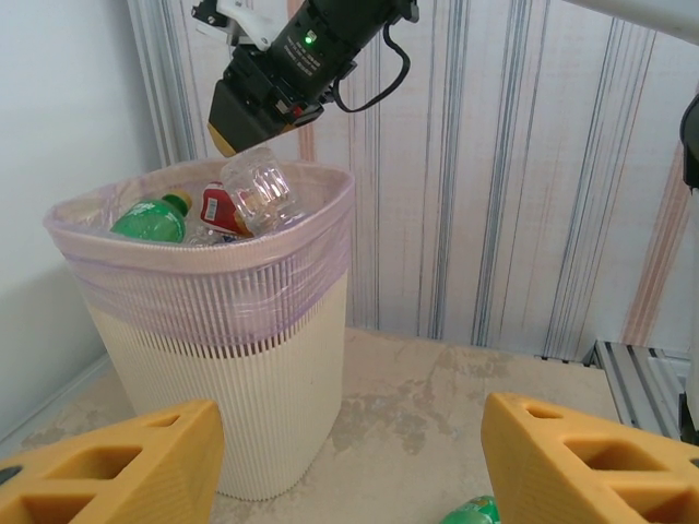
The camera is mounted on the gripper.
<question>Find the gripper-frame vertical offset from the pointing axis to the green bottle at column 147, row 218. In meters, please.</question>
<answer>0.080 m down.</answer>
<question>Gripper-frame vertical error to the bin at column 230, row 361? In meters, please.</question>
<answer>0.152 m down.</answer>
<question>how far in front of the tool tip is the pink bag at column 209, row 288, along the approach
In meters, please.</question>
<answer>0.193 m.</answer>
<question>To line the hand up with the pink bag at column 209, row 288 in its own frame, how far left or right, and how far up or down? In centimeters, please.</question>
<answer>9.9 cm to the left / 8.0 cm down.</answer>
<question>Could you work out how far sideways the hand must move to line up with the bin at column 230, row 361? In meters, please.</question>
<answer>0.094 m to the left.</answer>
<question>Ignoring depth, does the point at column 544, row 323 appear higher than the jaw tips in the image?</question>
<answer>Yes.</answer>
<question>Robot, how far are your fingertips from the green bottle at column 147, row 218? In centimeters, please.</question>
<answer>39.8 cm.</answer>
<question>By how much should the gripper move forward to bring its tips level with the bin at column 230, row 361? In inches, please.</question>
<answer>7.9 in.</answer>
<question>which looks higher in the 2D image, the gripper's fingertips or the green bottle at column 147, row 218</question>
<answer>The green bottle at column 147, row 218.</answer>
